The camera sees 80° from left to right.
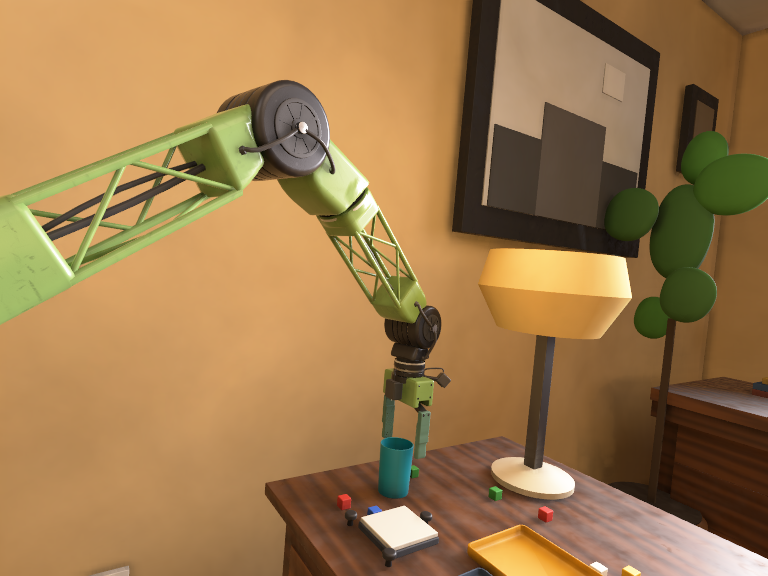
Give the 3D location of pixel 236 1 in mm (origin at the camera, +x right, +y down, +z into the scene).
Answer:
(-370, -719, 1152)

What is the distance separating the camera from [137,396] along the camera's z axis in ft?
3.627

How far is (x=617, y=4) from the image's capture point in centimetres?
202.3

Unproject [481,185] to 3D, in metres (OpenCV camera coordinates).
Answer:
(0.334, -0.351, 1.573)

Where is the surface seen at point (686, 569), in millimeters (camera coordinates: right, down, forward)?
(500, 465, 758)

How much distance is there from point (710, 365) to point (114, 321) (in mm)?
3150

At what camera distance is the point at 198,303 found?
1.164m

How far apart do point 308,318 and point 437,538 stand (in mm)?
726

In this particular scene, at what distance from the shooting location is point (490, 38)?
1538mm

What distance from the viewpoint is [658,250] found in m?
1.817

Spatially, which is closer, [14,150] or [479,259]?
[14,150]

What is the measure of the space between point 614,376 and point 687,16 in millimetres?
1884

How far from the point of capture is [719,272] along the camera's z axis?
276.8 cm

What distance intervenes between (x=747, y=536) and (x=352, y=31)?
7.240ft

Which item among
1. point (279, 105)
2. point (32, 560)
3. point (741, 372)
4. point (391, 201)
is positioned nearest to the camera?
point (279, 105)

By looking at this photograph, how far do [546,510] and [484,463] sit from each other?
25.0cm

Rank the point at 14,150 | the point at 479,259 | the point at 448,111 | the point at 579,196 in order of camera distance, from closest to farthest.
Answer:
the point at 14,150 → the point at 448,111 → the point at 479,259 → the point at 579,196

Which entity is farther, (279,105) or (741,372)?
(741,372)

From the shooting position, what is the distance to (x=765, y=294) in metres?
2.578

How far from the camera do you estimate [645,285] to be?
236.0 cm

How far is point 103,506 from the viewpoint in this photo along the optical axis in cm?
108.6

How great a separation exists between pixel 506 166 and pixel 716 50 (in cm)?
193.1

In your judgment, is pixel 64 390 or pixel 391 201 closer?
pixel 64 390
